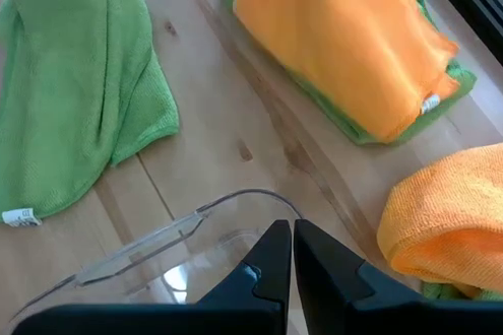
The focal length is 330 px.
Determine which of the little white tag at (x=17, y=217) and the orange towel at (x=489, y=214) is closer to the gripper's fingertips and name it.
the orange towel

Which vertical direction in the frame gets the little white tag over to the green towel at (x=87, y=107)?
up

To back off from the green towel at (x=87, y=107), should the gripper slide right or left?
right

